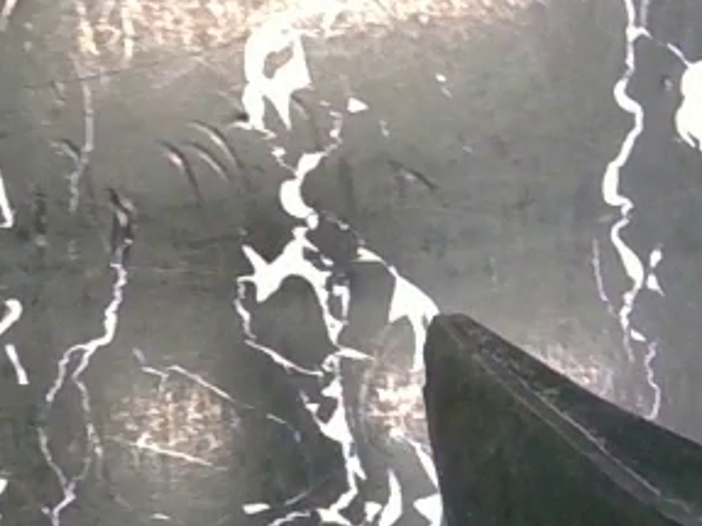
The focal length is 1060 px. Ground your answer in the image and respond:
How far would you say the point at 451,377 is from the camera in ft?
0.46

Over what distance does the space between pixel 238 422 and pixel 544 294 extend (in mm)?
86

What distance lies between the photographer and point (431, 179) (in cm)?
27.8

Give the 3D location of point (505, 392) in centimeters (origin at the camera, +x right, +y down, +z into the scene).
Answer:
(1.6, 1.4, 11.8)

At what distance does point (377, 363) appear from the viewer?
283 millimetres

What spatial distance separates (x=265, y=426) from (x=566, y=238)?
0.300 feet

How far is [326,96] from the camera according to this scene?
27.3 cm

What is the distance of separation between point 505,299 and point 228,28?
0.326 feet

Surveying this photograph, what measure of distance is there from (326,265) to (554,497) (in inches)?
7.00

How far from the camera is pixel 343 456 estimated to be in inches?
11.27

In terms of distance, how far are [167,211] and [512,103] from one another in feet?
0.30

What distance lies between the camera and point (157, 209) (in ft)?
0.90

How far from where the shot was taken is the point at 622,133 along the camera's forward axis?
0.917 ft

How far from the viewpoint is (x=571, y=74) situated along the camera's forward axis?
277 millimetres

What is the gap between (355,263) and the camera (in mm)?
280

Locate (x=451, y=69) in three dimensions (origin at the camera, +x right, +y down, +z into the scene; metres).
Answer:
(0.024, -0.049, 0.275)

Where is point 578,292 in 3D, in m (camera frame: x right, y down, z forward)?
(0.056, 0.007, 0.284)

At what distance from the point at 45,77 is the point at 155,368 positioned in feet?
0.27
